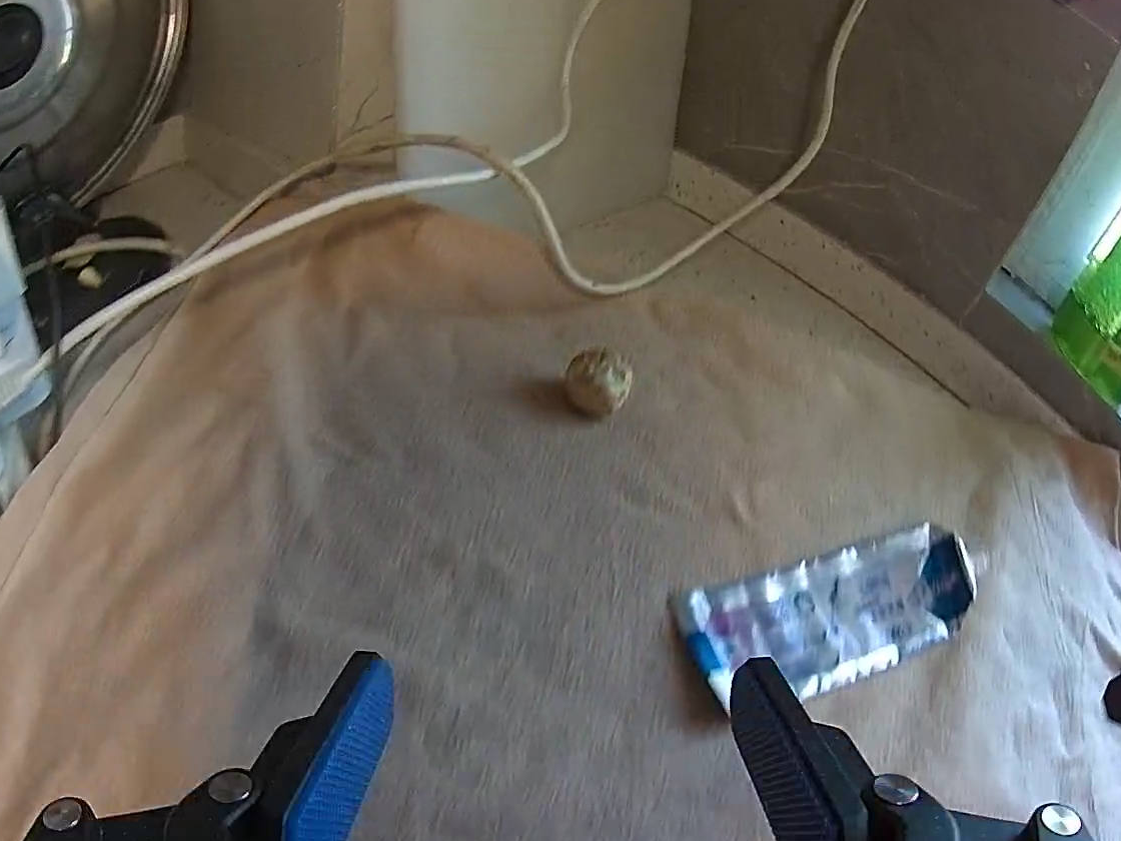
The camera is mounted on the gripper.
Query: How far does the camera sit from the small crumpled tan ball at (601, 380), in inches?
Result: Somewhere near 10.8 inches.
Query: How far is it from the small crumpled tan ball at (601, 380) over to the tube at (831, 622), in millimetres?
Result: About 147 millimetres apart.
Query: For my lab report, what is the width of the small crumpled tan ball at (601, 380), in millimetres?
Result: It measures about 32 millimetres.
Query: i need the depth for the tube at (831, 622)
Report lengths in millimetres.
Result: About 246 millimetres.
